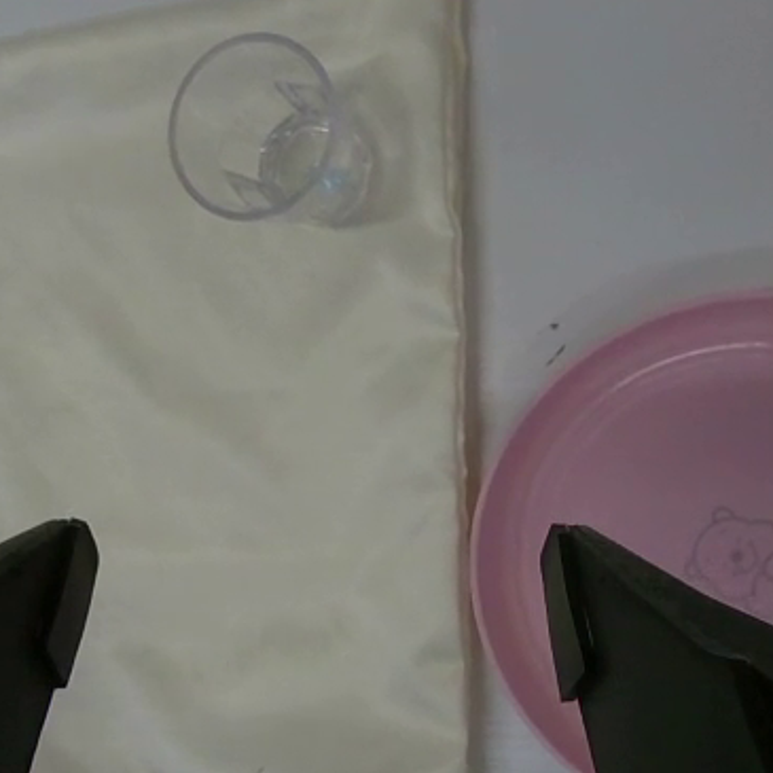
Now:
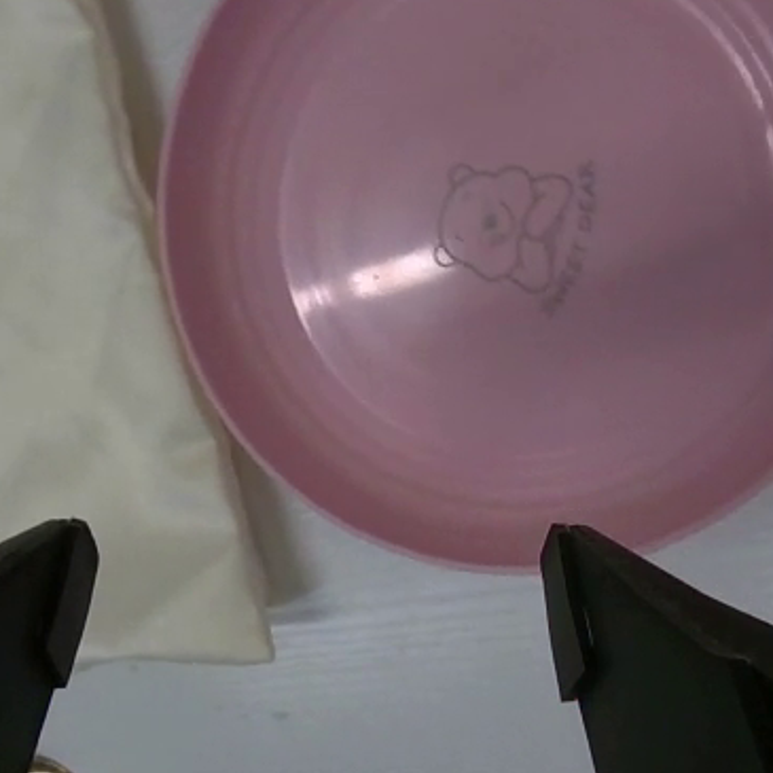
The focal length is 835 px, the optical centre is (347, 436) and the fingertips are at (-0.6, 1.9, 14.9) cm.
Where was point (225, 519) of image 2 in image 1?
[459, 733]
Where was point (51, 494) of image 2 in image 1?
[289, 663]
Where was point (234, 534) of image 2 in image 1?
[463, 747]
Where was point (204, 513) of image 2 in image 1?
[441, 723]
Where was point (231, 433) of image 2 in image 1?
[488, 667]
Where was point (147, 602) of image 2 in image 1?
out of view
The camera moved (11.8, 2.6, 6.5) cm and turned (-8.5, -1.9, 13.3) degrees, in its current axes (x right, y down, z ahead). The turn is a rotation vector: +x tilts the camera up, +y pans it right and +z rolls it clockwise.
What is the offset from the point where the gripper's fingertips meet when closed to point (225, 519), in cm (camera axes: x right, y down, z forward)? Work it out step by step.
Match in image 1: (459, 733)
Lens distortion: small
With the camera's turn undone = (459, 733) rotated by (8.5, 1.9, -13.3) degrees = (532, 567)
Disparity in x = 532 - 225 = 307 px
Pixels from centre = 532 - 347 = 185 px
Depth = (focal length * move right - pixels from centre * move ahead) / disparity = (835 * 11.8 - 185 * 6.5) / 307 = (9853 - 1202.5) / 307 = 8650.5 / 307 = 28.2 cm
Right of the camera = (x - centre x) * depth / focal length = (225 - 347) * 28.2 / 835 = -4.1 cm
Down from the camera = (y - centre y) * depth / focal length = (519 - 436) * 28.2 / 835 = 2.8 cm
Offset = (right, down, depth) - fingertips = (-4.1, 2.8, 28.2) - (-0.6, 1.9, 14.9) = (-3.5, 0.9, 13.3) cm
Between the fingers? no
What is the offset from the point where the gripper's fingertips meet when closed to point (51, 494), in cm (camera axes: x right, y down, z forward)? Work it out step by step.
Match in image 1: (289, 663)
Lens distortion: small
With the camera's turn undone = (289, 663) rotated by (8.5, 1.9, -13.3) degrees = (356, 539)
Disparity in x = 356 - 51 = 305 px
Pixels from centre = 356 - 347 = 9 px
Depth = (focal length * move right - pixels from centre * move ahead) / disparity = (835 * 11.8 - 9 * 6.5) / 305 = (9853 - 58.5) / 305 = 9794.5 / 305 = 32.1 cm
Right of the camera = (x - centre x) * depth / focal length = (51 - 347) * 32.1 / 835 = -11.4 cm
Down from the camera = (y - centre y) * depth / focal length = (494 - 436) * 32.1 / 835 = 2.2 cm
Offset = (right, down, depth) - fingertips = (-11.4, 2.2, 32.1) - (-0.6, 1.9, 14.9) = (-10.8, 0.3, 17.2) cm
Between the fingers? no
